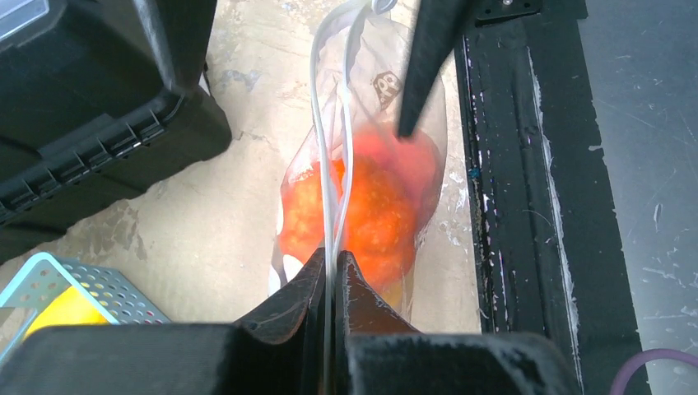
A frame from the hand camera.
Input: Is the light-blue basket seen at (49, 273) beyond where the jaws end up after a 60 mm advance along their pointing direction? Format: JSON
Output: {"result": true}
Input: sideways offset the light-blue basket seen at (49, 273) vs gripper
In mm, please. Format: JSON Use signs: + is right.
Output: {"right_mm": -297}
